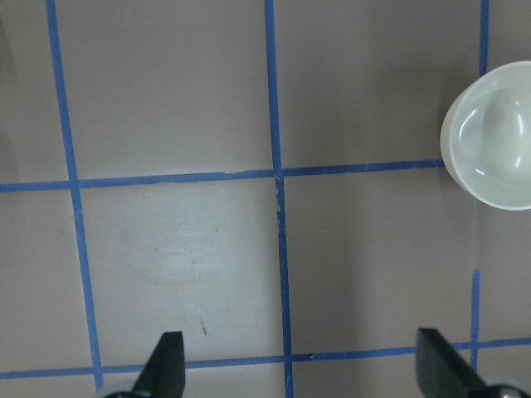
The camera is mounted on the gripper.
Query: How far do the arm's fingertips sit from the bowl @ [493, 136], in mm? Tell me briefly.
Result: The bowl @ [493, 136] lies roughly 409 millimetres from the fingertips.
